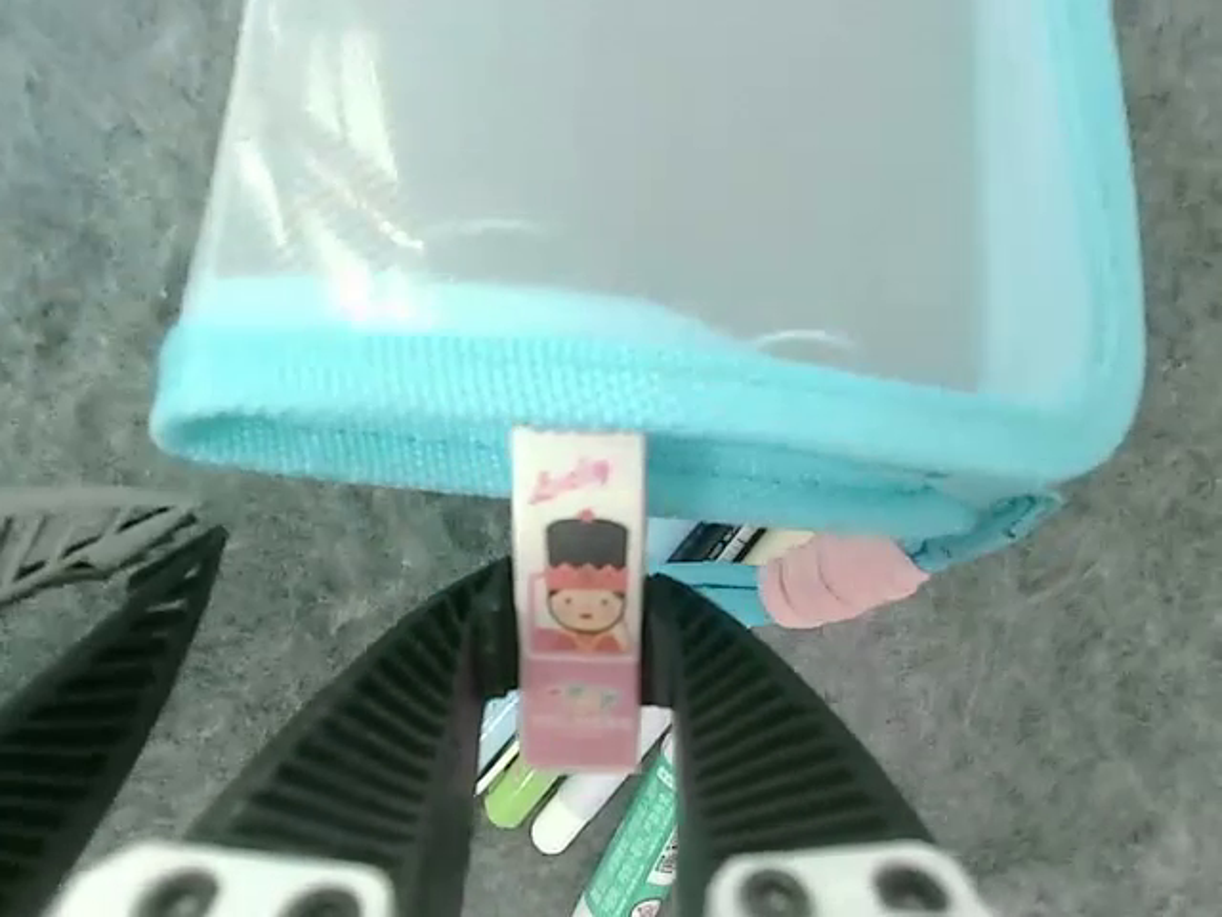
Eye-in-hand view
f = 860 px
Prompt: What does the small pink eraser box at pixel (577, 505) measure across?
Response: 1.7 cm

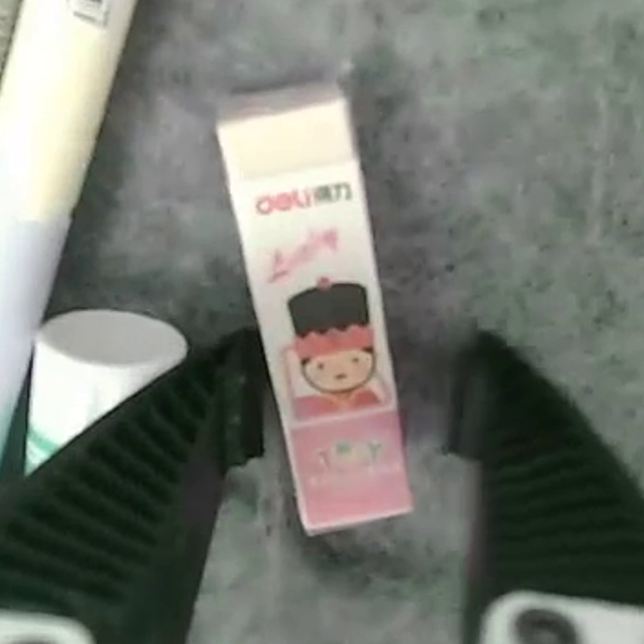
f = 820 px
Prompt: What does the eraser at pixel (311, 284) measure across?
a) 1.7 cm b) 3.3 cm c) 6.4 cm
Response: a

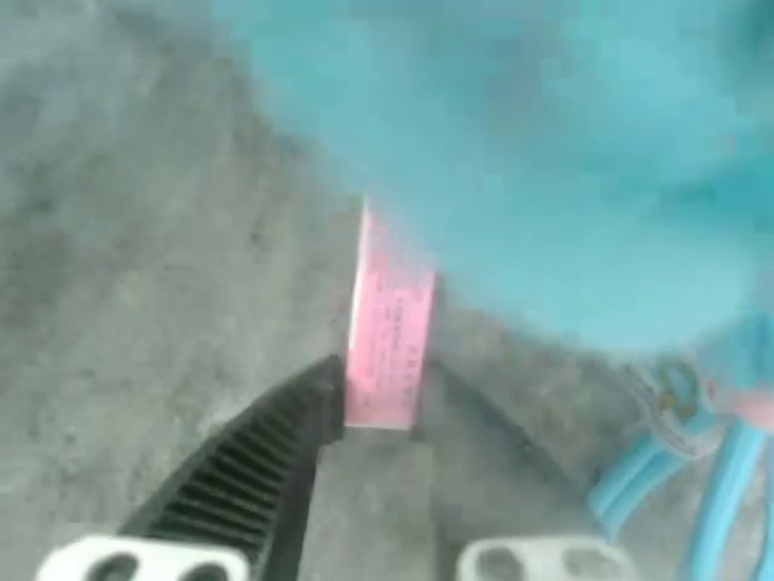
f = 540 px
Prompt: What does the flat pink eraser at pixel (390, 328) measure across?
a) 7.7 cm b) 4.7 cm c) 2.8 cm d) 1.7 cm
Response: d

